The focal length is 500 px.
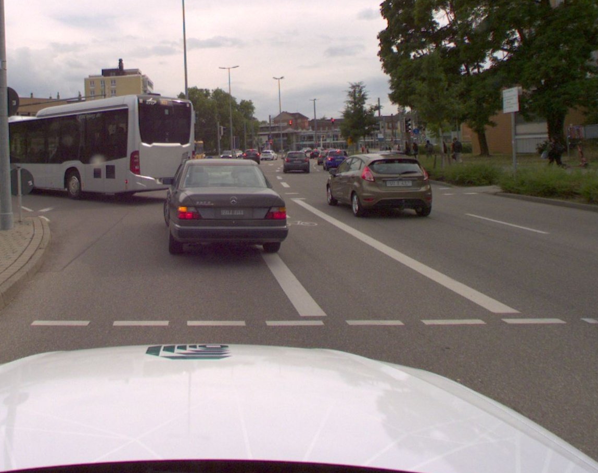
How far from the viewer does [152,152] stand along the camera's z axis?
13.8 metres

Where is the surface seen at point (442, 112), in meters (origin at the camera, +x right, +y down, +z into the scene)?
(5.99, -5.47, 23.70)

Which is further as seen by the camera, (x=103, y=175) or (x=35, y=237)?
(x=103, y=175)

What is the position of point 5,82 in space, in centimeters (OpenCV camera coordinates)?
(-551, -279, 826)

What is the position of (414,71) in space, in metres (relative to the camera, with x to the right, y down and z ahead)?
(7.94, -11.93, 38.12)

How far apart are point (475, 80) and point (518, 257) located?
3118cm

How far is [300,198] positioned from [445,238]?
306 inches

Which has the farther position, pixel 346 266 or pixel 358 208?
pixel 358 208

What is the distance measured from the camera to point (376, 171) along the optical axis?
11.4 m

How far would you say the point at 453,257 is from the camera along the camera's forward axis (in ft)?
25.6

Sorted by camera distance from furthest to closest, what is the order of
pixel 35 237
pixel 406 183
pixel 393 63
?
pixel 393 63, pixel 406 183, pixel 35 237

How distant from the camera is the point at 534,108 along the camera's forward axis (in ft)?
114

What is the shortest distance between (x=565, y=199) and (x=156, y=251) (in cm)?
1201

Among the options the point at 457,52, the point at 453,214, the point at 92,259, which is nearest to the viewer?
the point at 92,259

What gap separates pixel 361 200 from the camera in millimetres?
11733

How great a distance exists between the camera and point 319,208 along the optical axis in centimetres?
1362

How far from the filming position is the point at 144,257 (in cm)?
706

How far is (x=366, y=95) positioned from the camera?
42611 mm

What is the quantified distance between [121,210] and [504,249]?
867 centimetres

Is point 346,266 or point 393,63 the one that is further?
point 393,63

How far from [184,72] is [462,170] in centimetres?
1608

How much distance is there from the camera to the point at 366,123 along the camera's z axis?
4172cm

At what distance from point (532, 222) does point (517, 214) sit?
1332 millimetres
